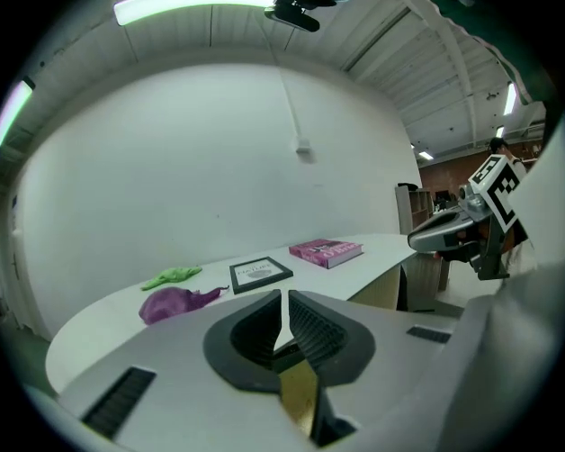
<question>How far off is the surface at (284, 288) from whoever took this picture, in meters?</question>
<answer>0.270 m</answer>
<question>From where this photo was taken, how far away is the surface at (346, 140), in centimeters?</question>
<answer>84.7 cm</answer>
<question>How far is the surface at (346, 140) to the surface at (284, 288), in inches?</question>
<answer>41.9 in</answer>
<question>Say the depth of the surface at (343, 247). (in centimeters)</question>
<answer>41.4 cm</answer>
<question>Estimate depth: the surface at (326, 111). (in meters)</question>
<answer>0.803 m</answer>
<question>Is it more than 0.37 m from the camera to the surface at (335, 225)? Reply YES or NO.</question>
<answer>YES</answer>
